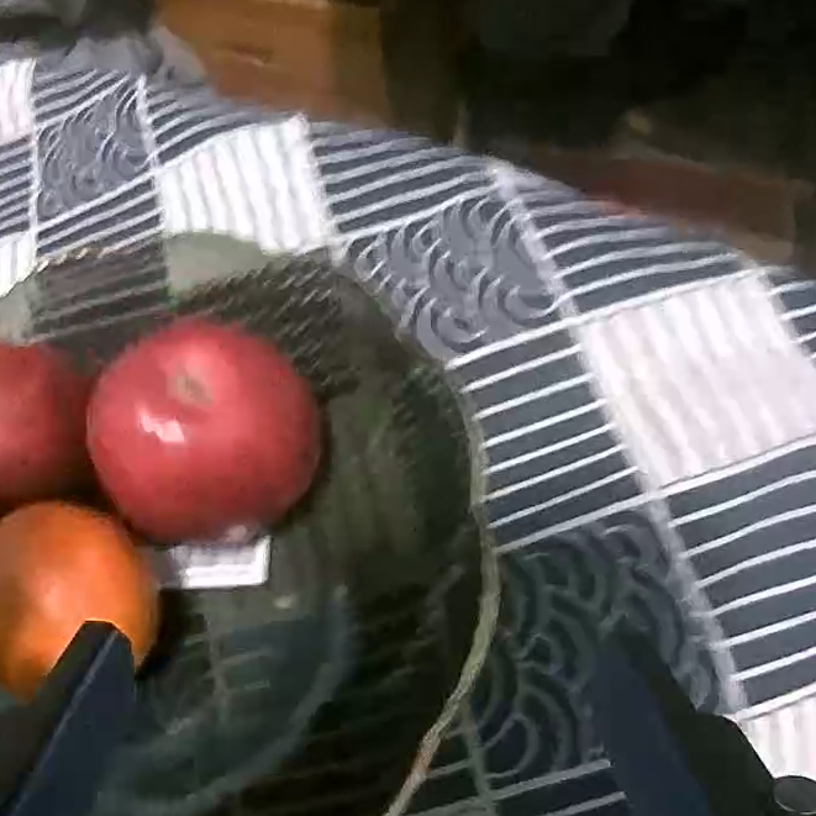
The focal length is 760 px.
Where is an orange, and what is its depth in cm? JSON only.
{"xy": [52, 568], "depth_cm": 20.1}
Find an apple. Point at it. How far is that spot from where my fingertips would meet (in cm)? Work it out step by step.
Where the fingertips would meet: pixel (365, 654), depth ~ 12.9 cm
Apple: pixel (203, 422), depth ~ 21.1 cm
Forward = object depth - fingertip depth = 21.1 - 12.9 = 8.2 cm
Right of the fingertips ~ -4.5 cm
Down from the fingertips ~ -4.3 cm
Total distance = sqrt(forward**2 + right**2 + down**2) = sqrt(8.2**2 + (-4.5)**2 + (-4.3)**2) = 10.3 cm
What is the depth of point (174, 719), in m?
0.223
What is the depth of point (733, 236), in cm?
56.3
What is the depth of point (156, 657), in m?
0.235
